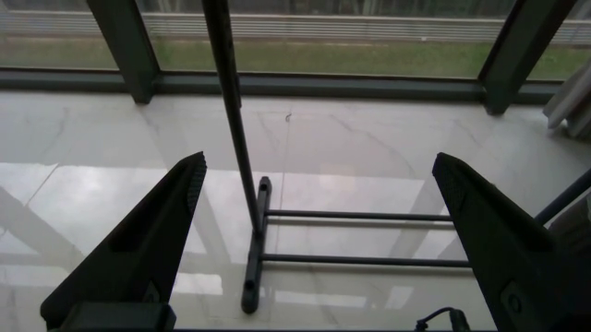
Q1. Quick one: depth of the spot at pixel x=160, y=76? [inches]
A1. Looks like 53.3 in.

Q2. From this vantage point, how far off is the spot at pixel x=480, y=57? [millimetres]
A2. Roughly 1260 mm.

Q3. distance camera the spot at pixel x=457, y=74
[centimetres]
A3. Maybe 131.7 cm.

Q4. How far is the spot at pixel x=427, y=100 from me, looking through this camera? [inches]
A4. I'd estimate 51.5 in.

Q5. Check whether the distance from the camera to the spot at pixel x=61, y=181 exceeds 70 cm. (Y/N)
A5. Y

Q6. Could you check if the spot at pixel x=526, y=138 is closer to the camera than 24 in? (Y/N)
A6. N

